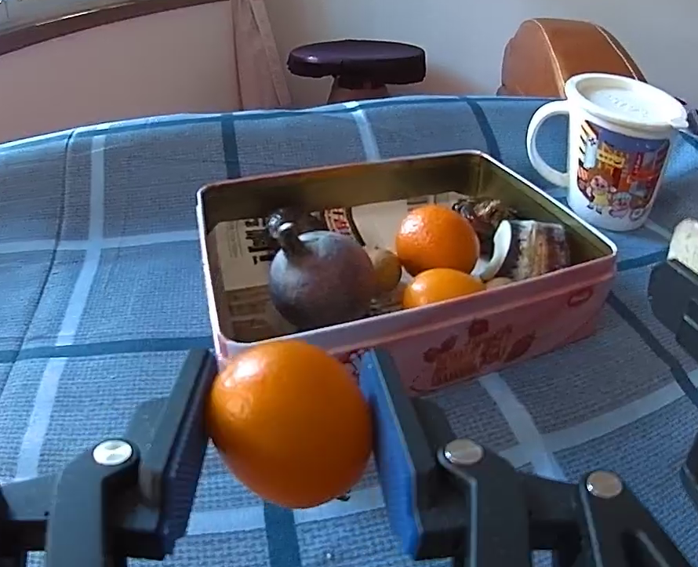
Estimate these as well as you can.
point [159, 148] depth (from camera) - 33 cm
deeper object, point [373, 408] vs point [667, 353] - Point [667, 353]
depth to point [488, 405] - 21 cm
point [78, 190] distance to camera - 32 cm
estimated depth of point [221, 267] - 28 cm
